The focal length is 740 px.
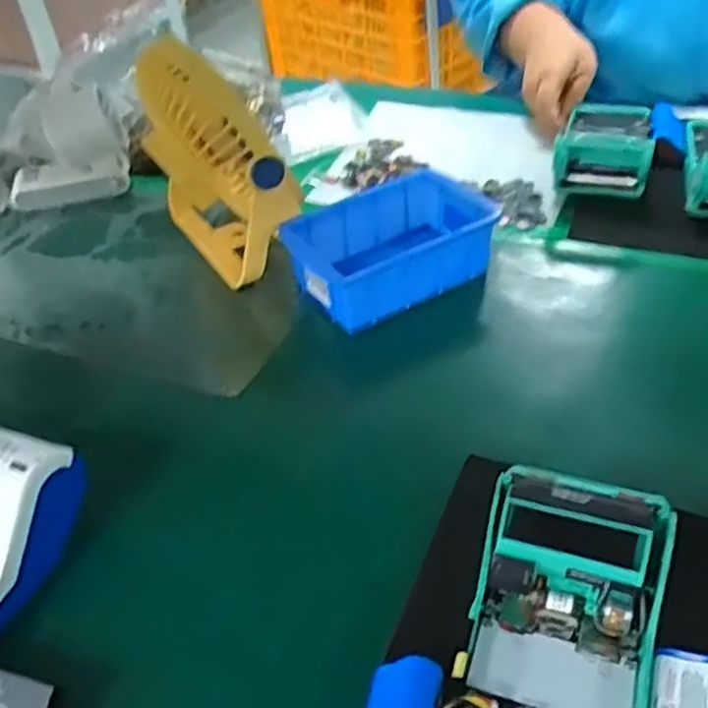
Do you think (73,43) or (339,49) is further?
(339,49)

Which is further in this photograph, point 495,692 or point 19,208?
point 19,208

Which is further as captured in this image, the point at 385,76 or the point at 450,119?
the point at 385,76

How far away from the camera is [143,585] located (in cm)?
42.9

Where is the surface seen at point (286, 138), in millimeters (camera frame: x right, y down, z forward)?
(-76, -242, 825)

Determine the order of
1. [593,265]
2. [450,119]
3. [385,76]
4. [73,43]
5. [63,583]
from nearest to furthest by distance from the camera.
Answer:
[63,583], [593,265], [73,43], [450,119], [385,76]

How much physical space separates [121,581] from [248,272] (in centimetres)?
25.3

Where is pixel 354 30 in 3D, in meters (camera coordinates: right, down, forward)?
(0.001, -0.959, 2.183)

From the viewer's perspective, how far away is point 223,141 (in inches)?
20.92

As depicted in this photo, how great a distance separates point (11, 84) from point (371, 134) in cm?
44.3

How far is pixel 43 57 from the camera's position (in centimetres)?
75.4

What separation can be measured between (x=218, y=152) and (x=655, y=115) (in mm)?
438

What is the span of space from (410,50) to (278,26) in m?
0.589

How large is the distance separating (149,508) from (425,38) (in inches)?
73.22

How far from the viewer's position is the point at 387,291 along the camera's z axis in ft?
1.725

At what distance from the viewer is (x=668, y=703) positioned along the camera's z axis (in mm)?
297

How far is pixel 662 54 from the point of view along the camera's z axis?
2.557ft

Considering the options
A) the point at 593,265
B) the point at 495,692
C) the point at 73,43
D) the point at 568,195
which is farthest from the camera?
the point at 73,43

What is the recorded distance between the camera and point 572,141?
0.610 meters

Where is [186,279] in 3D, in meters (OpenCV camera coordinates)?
(-0.138, -0.061, 0.607)

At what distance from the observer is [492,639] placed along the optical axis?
1.088 ft

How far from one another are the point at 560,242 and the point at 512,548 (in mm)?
360

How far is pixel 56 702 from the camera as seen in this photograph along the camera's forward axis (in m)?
0.325
